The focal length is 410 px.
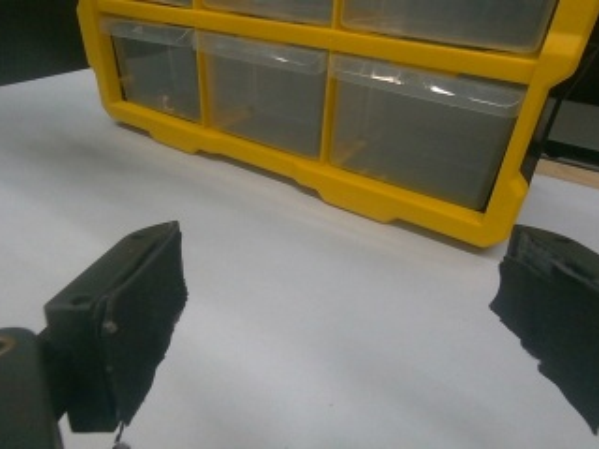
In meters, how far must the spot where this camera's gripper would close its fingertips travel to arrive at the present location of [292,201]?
0.201

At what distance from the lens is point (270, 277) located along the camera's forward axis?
0.785ft

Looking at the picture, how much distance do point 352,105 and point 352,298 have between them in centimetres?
13.1

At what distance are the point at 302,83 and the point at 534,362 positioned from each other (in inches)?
8.69

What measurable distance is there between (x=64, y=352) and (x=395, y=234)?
23.9cm

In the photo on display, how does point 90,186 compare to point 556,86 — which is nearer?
point 556,86

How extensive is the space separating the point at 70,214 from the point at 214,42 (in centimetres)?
16.3

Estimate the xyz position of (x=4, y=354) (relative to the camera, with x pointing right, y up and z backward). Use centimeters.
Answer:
(-4.4, -1.9, -6.0)

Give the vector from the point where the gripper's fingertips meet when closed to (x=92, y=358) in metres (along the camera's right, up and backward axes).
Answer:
(-0.042, -0.015, 0.048)

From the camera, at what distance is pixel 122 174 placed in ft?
1.103

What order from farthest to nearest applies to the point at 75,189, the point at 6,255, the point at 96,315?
the point at 75,189
the point at 6,255
the point at 96,315

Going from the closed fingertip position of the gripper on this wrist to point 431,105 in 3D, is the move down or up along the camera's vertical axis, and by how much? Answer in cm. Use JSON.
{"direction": "up", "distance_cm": 7.8}

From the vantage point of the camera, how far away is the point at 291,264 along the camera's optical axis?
250 mm

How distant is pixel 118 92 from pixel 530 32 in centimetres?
36.6

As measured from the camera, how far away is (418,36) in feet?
0.760

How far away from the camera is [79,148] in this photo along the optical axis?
0.376m

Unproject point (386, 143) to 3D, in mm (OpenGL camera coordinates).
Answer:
(59, 55, -275)

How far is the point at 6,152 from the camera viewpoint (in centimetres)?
36.2

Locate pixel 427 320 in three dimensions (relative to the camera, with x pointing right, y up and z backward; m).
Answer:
(0.068, -0.051, -0.215)

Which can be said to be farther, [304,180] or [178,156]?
[178,156]

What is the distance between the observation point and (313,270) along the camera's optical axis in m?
0.246

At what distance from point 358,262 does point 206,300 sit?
0.309ft

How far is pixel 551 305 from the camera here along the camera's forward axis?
0.080 m

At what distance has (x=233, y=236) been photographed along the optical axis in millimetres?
270

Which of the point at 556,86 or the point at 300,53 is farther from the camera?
the point at 300,53

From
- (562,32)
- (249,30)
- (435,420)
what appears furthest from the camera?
(249,30)

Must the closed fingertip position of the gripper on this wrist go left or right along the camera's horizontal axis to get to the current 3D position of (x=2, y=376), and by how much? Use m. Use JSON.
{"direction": "left", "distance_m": 0.050}
